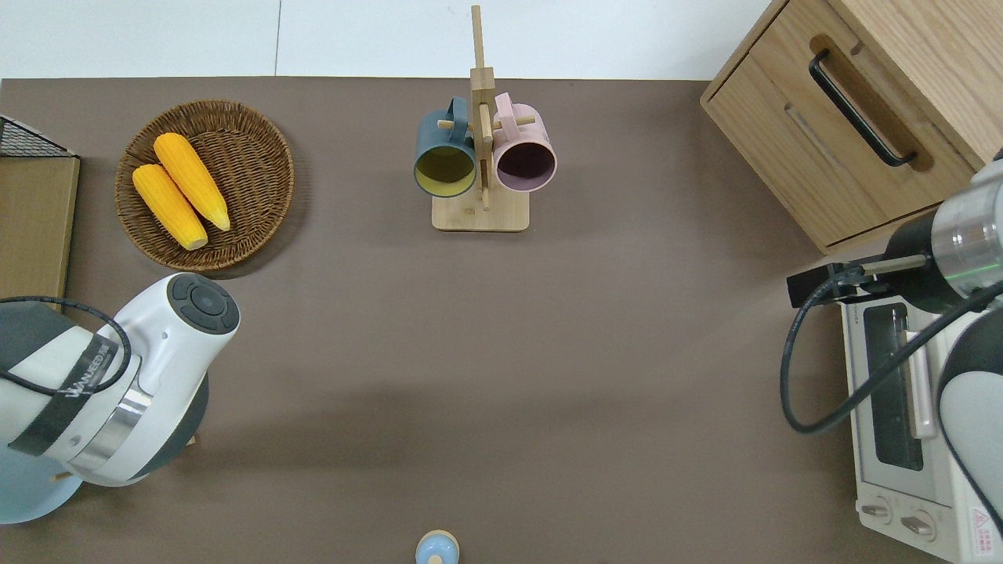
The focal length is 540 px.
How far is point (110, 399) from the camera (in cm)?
41.9
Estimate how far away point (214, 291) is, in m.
0.505
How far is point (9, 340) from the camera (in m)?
0.383
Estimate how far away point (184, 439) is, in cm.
46.5
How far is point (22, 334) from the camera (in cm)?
39.0
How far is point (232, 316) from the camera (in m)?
0.505
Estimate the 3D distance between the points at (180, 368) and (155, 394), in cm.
2.7
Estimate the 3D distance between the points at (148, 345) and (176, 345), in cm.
2.6
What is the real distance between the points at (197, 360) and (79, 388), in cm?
8.4
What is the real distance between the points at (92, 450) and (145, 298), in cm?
12.8
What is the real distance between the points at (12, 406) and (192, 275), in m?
0.161
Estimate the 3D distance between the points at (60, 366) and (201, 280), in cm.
12.7
